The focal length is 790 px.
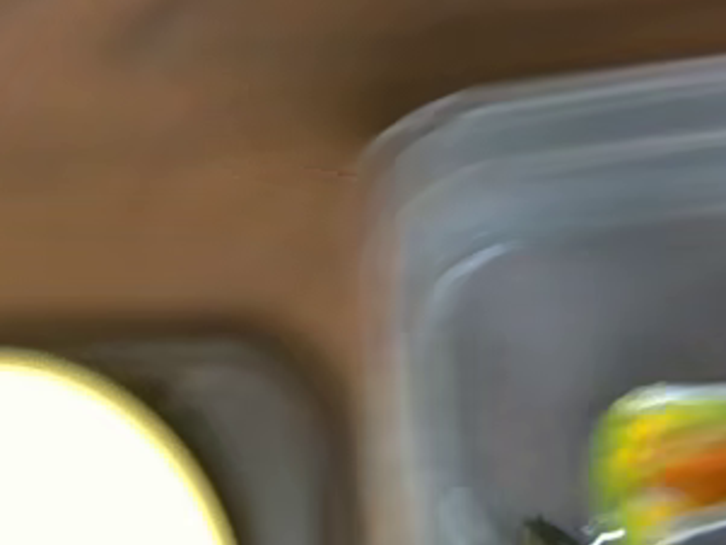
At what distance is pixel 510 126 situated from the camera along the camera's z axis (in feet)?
0.933

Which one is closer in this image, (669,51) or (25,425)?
(25,425)

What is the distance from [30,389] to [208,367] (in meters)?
0.064

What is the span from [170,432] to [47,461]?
0.045 meters

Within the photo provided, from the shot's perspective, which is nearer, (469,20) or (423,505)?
(423,505)

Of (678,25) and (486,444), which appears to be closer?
(486,444)

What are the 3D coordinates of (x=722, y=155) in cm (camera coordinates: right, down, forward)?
(11.1, -3.7, 28.0)

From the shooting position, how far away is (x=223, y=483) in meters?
0.264

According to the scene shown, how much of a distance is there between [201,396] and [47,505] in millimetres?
68

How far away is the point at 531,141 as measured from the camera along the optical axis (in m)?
0.283

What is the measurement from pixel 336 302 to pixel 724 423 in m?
0.120

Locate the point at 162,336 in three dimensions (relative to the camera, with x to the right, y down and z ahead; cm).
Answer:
(-7.2, 2.3, 27.5)

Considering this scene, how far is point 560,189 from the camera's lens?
279 millimetres

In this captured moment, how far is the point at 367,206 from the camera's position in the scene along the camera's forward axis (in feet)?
0.922

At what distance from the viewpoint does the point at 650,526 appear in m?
0.251

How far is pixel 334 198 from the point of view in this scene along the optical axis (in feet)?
0.926

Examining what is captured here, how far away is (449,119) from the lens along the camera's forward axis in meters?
0.285

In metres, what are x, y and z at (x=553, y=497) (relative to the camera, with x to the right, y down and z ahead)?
(0.057, 0.070, 0.258)

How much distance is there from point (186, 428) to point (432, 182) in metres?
0.121

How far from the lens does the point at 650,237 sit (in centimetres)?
27.5

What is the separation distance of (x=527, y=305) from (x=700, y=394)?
5.5 cm
